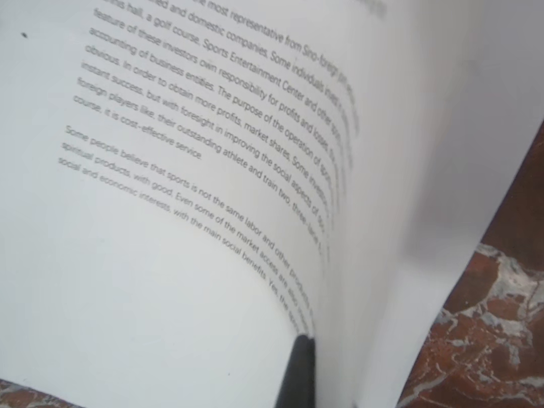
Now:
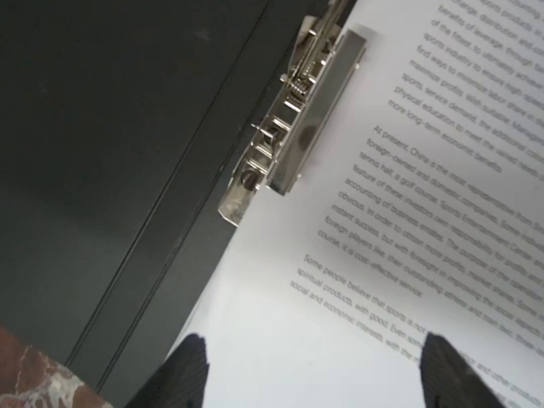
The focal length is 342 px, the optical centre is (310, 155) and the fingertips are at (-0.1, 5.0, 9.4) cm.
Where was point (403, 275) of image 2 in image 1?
[178, 136]
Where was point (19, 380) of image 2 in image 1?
out of view
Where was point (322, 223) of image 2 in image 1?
[75, 86]
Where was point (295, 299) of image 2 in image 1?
[66, 178]
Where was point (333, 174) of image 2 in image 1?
[74, 26]
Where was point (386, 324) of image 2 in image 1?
[171, 192]
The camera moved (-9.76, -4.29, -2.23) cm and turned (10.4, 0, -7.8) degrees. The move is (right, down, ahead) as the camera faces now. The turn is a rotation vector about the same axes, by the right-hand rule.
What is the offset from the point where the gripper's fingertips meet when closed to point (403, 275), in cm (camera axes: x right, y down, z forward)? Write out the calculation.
Same point in image 1: (178, 136)
Lens distortion: small
Corrected for the turn = (178, 136) rotated by (-10.4, 0, 7.8) degrees = (177, 180)
Parallax in x = 177 - 403 = -226 px
Pixels from centre = 177 - 310 = -133 px
Depth = (focal length * move right - pixels from centre * move ahead) / parallax = (342 * (-9.76) - (-133) * (-2.23)) / (-226) = (-3337.92 - 296.59) / (-226) = -3634.51 / (-226) = 16.1 cm
Right of the camera ~ 4.4 cm
Down from the camera ~ 5.3 cm
From the fingertips = (right, down, depth) - fingertips = (4.4, 5.3, 16.1) - (-0.1, 5.0, 9.4) = (4.5, 0.3, 6.7) cm
Is that point where the fingertips would close? no
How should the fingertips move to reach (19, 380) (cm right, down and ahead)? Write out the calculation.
Same point in image 1: out of view, so can't triangulate
Depth by eye ~ 17.5 cm
Right of the camera ~ -14.9 cm
Down from the camera ~ 10.8 cm
From the fingertips = (right, down, depth) - fingertips = (-14.9, 10.8, 17.5) - (-0.1, 5.0, 9.4) = (-14.8, 5.8, 8.1) cm
Is that point where the fingertips would close? no
